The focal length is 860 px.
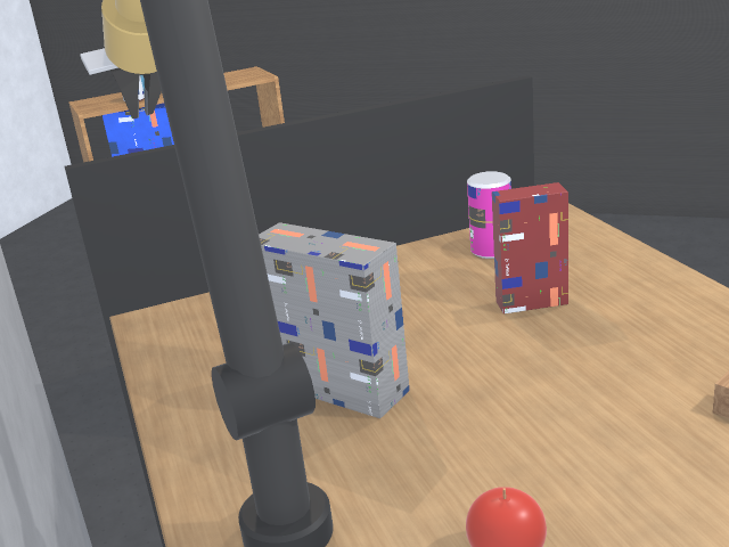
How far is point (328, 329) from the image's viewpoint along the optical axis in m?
0.97

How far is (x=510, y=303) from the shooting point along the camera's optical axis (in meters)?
1.17

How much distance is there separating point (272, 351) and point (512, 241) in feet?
1.63

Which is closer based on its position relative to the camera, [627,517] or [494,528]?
[494,528]

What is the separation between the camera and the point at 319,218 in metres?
1.50

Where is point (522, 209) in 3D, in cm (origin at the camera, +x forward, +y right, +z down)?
(111.2, 20.3, -8.3)

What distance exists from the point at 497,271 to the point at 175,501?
52.8 centimetres

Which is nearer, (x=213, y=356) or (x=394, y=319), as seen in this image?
(x=394, y=319)

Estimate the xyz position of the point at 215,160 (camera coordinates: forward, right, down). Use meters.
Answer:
(0.674, -0.116, -0.088)

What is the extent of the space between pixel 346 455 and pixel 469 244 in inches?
22.08

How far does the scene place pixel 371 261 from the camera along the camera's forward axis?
0.91 metres

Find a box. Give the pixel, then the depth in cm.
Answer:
(341, 313), 94.7 cm

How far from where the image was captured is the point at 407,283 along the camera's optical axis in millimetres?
1290

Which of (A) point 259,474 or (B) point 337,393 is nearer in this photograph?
(A) point 259,474

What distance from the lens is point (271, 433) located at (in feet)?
2.44

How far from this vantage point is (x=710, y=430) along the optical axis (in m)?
0.90

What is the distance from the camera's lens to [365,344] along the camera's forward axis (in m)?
0.94

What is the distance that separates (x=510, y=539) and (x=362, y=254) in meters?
0.34
